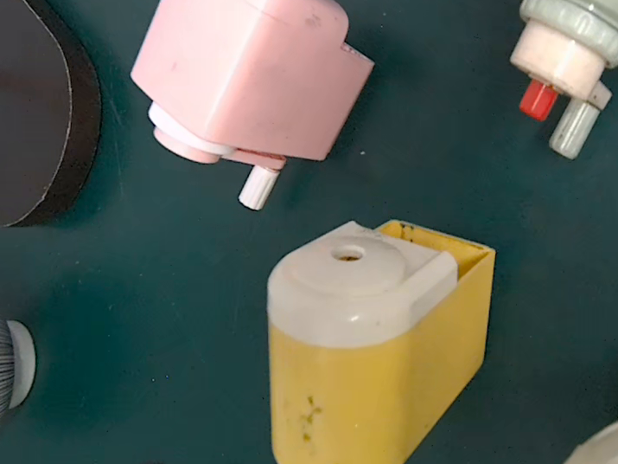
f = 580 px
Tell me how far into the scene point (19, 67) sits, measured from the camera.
approx. 40.2 cm
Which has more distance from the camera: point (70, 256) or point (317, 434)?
point (70, 256)
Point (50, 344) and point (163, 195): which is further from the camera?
point (50, 344)
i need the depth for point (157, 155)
approx. 35.4 cm
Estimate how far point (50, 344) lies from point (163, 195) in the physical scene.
approx. 12.3 cm
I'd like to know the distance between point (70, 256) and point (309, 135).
approx. 20.5 cm
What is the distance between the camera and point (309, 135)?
approx. 25.6 cm
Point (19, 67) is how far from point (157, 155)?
approx. 11.5 cm
